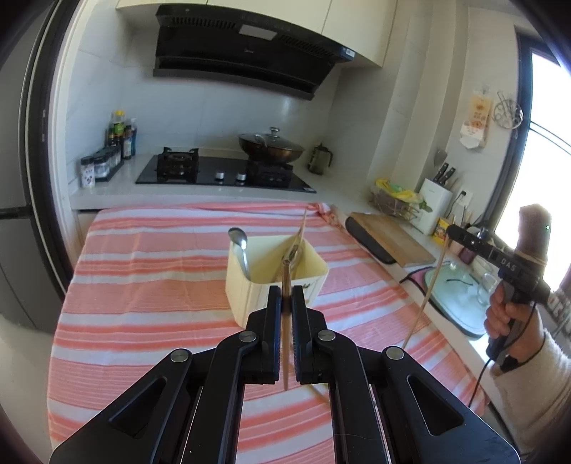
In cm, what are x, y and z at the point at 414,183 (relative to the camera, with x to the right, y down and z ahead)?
(65.8, -26.2, 94.5)

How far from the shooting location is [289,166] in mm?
1018

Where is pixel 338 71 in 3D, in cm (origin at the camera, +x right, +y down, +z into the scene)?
(35.4, -105.7, 109.1)

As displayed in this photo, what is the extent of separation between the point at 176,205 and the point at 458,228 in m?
0.71

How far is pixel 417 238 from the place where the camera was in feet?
2.77

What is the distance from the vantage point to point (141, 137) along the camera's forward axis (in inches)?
36.49

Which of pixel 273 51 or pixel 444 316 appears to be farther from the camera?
pixel 273 51

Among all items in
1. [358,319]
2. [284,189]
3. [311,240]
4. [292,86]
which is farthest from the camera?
[292,86]

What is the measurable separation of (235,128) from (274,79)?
13.97 inches

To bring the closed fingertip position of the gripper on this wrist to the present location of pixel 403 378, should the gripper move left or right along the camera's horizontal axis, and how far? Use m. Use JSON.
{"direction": "right", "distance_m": 0.036}

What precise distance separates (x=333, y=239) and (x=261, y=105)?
34.69 inches

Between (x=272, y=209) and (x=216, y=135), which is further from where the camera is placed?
(x=216, y=135)

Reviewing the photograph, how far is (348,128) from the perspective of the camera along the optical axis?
3.646 feet

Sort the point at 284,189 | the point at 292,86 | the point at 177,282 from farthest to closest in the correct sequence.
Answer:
the point at 292,86, the point at 284,189, the point at 177,282

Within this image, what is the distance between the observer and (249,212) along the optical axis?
0.74 meters

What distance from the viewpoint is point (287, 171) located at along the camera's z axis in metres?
1.02

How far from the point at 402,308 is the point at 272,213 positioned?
0.53m

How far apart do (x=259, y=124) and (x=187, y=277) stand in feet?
3.39

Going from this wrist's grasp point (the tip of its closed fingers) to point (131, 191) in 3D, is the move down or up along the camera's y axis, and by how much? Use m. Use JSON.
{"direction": "up", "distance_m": 0.183}

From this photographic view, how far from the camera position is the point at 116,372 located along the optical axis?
222mm

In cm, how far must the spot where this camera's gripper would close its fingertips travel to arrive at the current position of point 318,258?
29.6

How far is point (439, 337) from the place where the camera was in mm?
431

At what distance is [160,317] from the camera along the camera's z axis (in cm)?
34.1

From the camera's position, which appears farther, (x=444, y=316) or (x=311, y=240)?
(x=311, y=240)

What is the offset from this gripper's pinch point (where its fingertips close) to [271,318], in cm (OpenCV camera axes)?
(-0.5, 0.0, -4.3)

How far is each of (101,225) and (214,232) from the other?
36.8cm

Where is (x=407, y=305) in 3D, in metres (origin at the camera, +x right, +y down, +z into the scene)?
(0.344, 0.193, 0.522)
